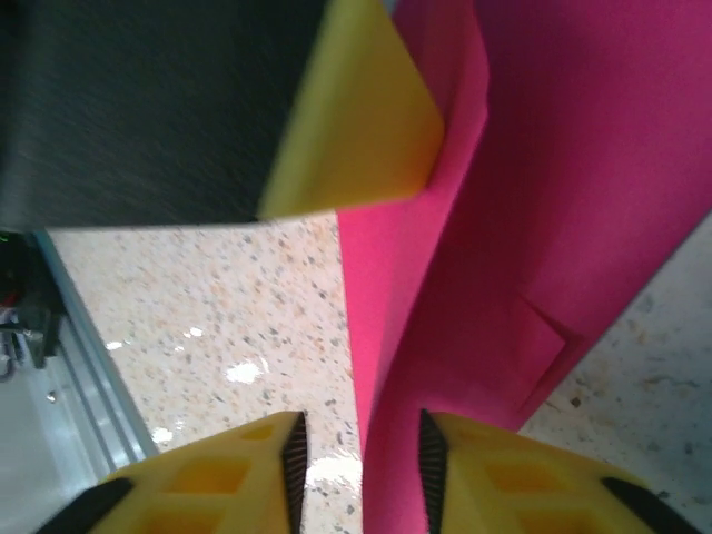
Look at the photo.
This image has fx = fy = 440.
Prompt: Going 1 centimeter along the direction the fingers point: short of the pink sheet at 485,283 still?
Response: Yep.

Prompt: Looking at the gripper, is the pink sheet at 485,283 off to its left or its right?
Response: Right.

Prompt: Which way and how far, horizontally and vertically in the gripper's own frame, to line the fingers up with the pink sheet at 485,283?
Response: Right 2.9 cm, up 2.3 cm.

